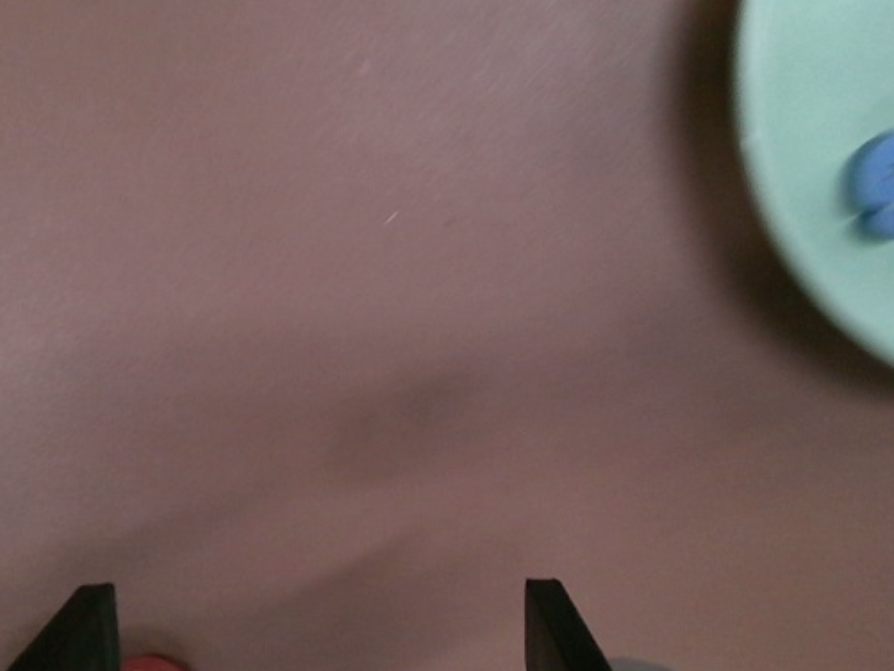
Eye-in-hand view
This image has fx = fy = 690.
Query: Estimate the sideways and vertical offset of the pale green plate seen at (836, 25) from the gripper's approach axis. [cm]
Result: You'd move 15.0 centimeters to the right and 14.8 centimeters up.
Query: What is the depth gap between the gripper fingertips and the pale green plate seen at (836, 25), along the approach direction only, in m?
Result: I'd say 0.054 meters.
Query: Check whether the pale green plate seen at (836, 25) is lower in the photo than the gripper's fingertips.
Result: No.
